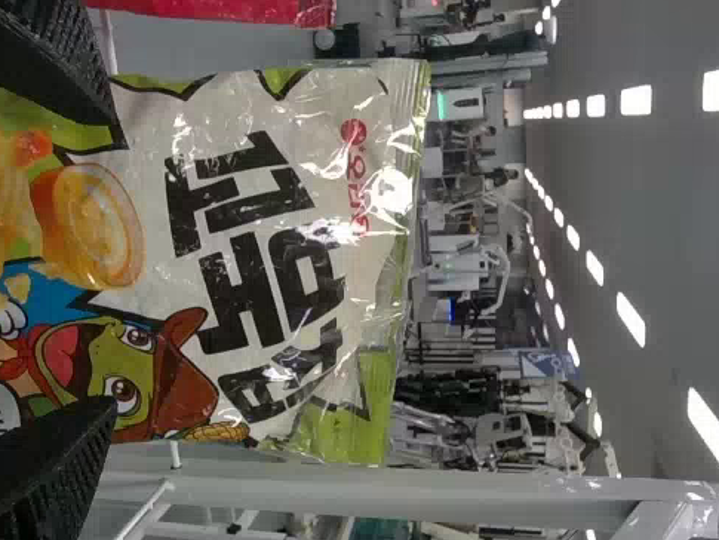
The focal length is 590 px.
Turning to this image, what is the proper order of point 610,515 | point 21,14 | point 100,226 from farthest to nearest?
1. point 610,515
2. point 100,226
3. point 21,14

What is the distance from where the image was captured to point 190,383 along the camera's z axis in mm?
209

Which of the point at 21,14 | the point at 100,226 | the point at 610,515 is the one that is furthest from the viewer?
the point at 610,515

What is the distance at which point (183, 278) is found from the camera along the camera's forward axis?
0.197m

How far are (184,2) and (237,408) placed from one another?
0.477 feet

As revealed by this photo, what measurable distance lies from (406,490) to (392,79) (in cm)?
16.3

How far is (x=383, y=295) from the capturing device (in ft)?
0.759

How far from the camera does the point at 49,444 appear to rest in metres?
0.124

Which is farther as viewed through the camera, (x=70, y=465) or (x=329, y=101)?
(x=329, y=101)

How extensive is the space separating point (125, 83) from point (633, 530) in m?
0.237

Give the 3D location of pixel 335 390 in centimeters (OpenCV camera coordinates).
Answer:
(-1.0, 4.9, 23.6)

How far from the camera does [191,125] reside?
0.648 feet

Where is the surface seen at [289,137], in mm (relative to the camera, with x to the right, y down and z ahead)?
(-25, -48, 208)

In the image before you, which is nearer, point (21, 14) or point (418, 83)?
point (21, 14)

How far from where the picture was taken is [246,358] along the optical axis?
0.211 m

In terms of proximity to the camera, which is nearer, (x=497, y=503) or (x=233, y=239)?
(x=233, y=239)

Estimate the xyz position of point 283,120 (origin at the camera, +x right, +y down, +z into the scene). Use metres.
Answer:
(-0.027, -0.054, 0.209)

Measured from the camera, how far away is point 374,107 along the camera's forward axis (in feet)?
0.710

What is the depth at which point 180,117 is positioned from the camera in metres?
0.197

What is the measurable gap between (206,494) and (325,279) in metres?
0.120

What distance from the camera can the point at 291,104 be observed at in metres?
0.211

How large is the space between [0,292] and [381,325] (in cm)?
13.7
